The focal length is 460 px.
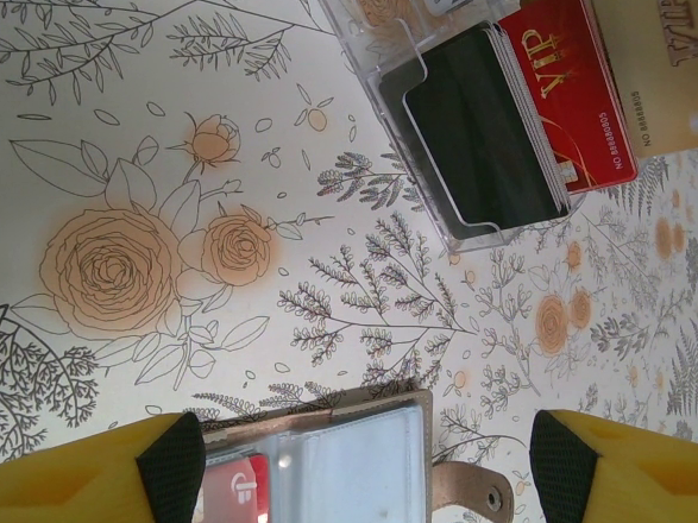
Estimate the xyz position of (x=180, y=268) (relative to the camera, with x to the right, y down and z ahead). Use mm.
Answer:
(-57, 2, 157)

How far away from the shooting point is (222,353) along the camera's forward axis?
16.5 cm

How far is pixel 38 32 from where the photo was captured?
135 millimetres

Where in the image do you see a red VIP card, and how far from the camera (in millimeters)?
(573, 90), 195 millimeters

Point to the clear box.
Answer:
(448, 233)

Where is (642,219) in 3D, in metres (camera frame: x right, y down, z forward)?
(0.258, -0.037, 0.399)

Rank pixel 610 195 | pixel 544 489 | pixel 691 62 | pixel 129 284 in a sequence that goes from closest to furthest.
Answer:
pixel 544 489 → pixel 129 284 → pixel 691 62 → pixel 610 195

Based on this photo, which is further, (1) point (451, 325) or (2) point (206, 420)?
(1) point (451, 325)

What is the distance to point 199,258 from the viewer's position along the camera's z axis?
16.1 centimetres

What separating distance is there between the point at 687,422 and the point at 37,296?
550mm

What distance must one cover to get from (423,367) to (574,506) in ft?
0.501

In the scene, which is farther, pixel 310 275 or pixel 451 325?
pixel 451 325

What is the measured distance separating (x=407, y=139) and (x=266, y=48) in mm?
77

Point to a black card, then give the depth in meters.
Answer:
[478, 144], 0.201 meters

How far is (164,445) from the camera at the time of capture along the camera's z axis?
78 mm

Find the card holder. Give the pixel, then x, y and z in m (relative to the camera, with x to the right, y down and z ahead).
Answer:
(365, 452), at (0.007, 0.078, 0.188)

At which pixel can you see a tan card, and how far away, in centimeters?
[686,61], 18.6 centimeters

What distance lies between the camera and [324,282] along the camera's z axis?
19.3 cm

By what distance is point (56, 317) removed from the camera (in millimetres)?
135

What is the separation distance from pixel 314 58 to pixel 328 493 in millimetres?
176

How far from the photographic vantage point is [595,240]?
0.343m

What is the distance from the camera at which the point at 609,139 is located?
0.651ft
